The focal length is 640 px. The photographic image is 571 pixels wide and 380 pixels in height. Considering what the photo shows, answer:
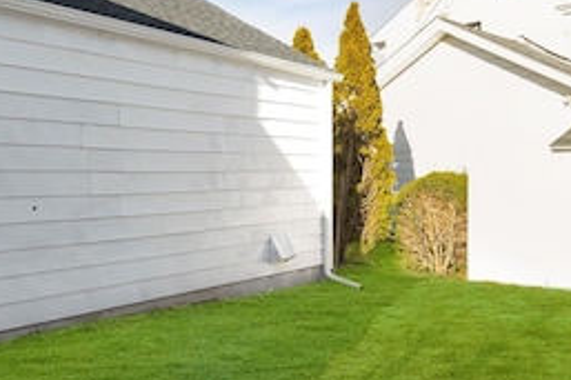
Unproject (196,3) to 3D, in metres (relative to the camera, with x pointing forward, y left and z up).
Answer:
(9.70, 1.41, 2.91)

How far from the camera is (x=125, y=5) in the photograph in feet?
23.6

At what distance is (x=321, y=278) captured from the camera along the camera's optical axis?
9.69 metres

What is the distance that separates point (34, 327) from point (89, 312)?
66cm

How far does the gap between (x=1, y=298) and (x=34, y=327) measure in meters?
0.48

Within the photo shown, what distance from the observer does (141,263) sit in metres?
6.84

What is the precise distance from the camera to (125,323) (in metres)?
6.36

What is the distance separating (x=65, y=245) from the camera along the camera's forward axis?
6.02 meters

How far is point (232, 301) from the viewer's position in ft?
25.8

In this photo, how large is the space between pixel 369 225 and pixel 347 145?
4.62 ft

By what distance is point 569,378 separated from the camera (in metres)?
5.29

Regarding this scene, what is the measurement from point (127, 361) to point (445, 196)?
6778mm

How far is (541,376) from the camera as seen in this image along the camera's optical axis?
5327 millimetres

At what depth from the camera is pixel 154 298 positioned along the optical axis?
701 cm

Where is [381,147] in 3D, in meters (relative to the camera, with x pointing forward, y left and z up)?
(11.26, -1.58, 0.75)

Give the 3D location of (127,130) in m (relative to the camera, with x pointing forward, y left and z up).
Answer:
(6.60, 1.70, 0.64)
